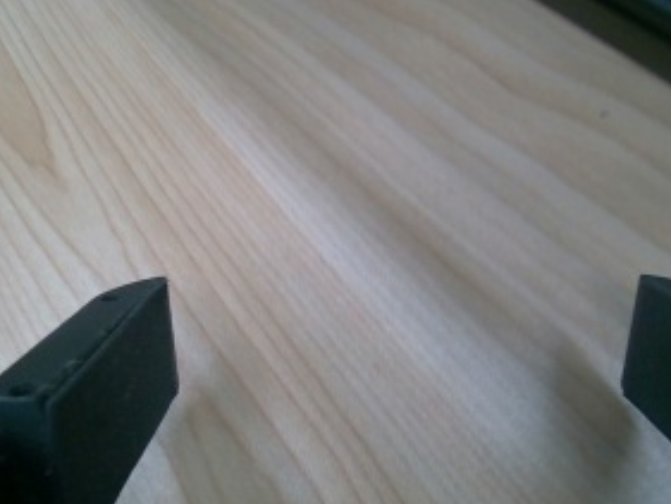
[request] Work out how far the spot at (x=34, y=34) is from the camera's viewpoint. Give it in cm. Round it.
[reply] Around 16 centimeters.
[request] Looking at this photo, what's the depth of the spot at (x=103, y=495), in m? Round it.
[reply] Maybe 0.07 meters.
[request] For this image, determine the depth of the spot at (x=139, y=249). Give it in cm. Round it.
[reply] The camera is 12 centimeters from the spot at (x=139, y=249).
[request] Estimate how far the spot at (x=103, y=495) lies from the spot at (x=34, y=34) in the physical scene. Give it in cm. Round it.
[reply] roughly 15 centimeters
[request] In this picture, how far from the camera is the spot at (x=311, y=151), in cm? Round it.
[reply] That's 13 centimeters.
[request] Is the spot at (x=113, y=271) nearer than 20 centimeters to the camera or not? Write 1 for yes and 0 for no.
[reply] 1
